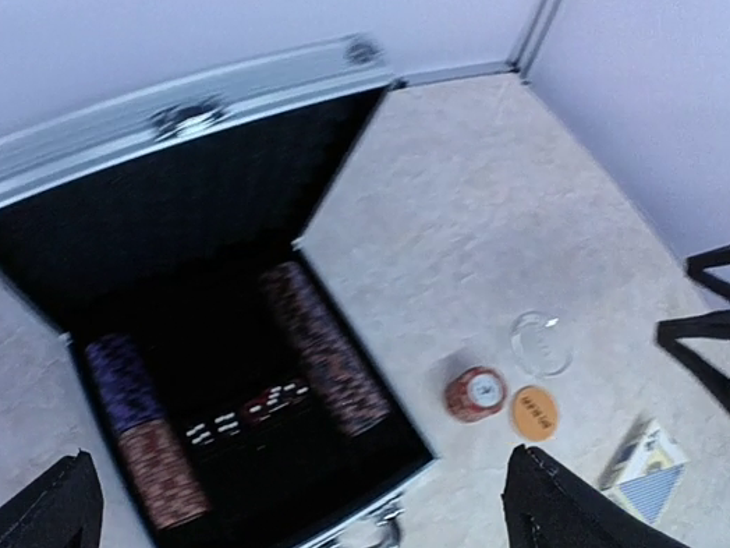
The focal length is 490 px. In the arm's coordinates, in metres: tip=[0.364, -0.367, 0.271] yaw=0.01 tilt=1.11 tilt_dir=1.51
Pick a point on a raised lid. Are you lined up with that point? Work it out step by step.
Raised lid: at (167, 130)
Spot straight below the gripper: (252, 538)
Gap right in the image ≈ -0.045 m
Gap up in the image ≈ 0.127 m
Image right, in the arm's axes = (cos(yaw), sin(yaw)) = (cos(0.01), sin(0.01)) = (1.000, 0.010)
Image up, in the arm's axes = (-sin(yaw), cos(yaw)) = (-0.010, 1.000)
Move = gap right × image right + gap up × image up = -0.045 × (1.000, 0.010) + 0.127 × (-0.010, 1.000) = (-0.046, 0.127) m
Goal = tip + move = (0.364, -0.367) + (-0.046, 0.127) = (0.318, -0.240) m
Length of the move = √((-0.046)² + 0.127²) = 0.135 m
Lined up (within 0.02 m)? 0.135 ≥ 0.02, so no
